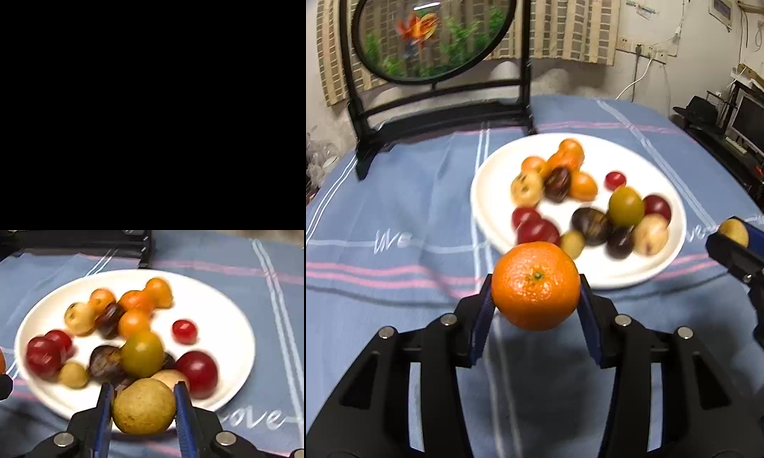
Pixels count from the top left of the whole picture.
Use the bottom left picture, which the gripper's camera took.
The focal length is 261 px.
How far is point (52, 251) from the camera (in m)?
0.523
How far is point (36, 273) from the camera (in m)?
0.442
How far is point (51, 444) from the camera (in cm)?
7.4
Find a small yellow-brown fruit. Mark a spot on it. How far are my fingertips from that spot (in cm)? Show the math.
Where the fingertips would meet: at (147, 395), depth ≈ 12.9 cm
Small yellow-brown fruit: at (144, 406), depth ≈ 10.4 cm
Ahead = object depth − fingertip depth = 10.4 − 12.9 = -2.5 cm
Right of the fingertips ≈ -0.2 cm
Down from the fingertips ≈ -0.2 cm
Total distance = √(ahead² + right² + down²) = √((-2.5)² + (-0.2)² + (-0.2)²) = 2.5 cm
